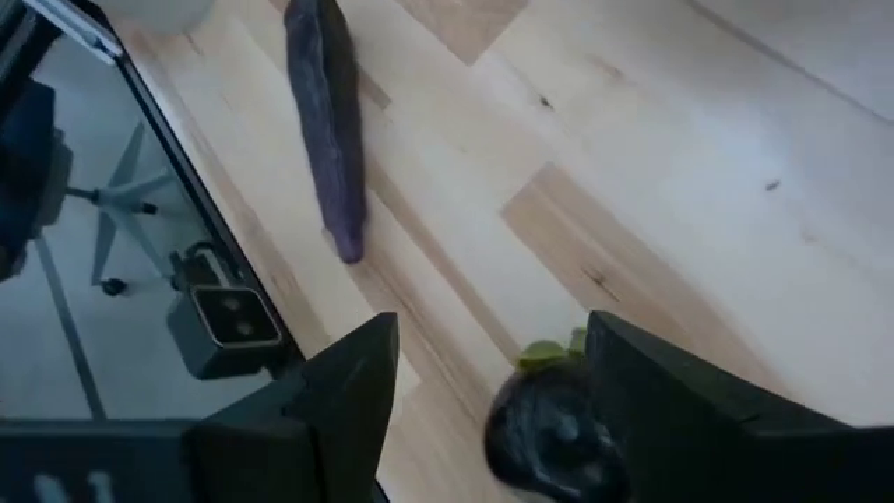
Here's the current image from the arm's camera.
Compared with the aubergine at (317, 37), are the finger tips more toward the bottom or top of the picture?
bottom

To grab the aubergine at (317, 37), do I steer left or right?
left

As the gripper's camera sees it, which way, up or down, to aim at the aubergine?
up

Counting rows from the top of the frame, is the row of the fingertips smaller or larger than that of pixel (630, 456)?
smaller

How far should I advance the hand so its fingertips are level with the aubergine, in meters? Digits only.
0.187

